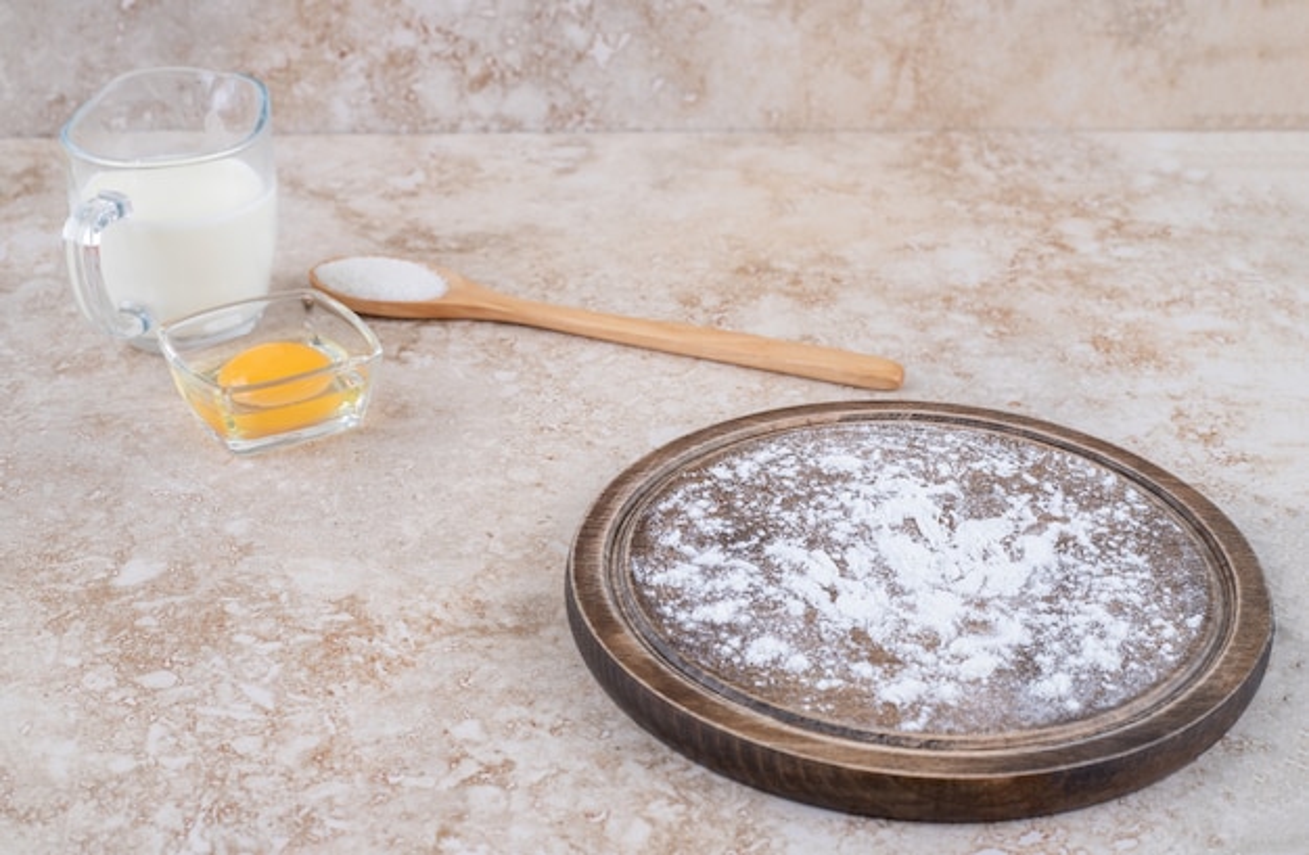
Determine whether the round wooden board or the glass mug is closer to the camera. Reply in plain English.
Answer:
The round wooden board is nearer.
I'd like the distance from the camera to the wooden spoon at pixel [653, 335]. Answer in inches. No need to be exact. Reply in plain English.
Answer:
Maybe 46 inches.
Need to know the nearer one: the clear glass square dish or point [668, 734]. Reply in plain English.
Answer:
Point [668, 734] is closest.
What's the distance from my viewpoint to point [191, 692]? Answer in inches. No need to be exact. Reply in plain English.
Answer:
Looks like 36 inches.
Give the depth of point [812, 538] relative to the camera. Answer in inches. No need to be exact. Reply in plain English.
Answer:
Somewhere near 38 inches.
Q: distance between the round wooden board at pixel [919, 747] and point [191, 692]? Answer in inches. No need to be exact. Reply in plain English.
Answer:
Looks like 11 inches.
